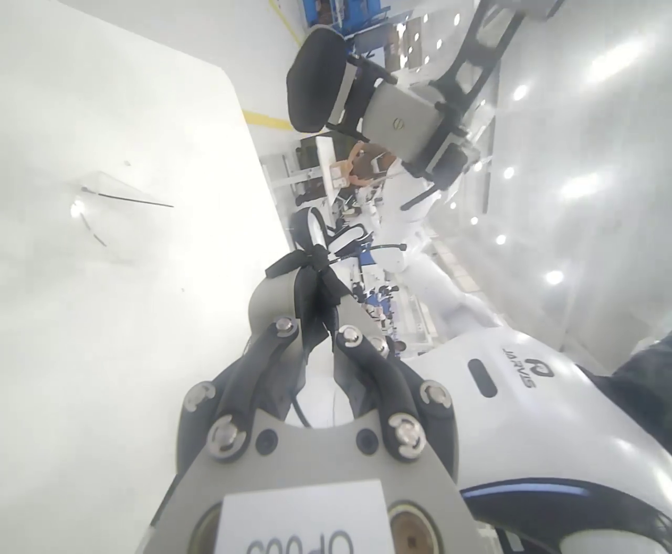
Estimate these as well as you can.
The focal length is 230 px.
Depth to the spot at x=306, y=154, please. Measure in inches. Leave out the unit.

131.9

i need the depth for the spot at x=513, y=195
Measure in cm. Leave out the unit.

465.2

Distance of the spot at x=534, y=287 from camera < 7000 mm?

Yes.

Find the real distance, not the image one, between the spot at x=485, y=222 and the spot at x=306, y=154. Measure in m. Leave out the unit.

4.589

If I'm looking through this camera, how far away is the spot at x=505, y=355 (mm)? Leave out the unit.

383

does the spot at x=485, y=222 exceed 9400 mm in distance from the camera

No.

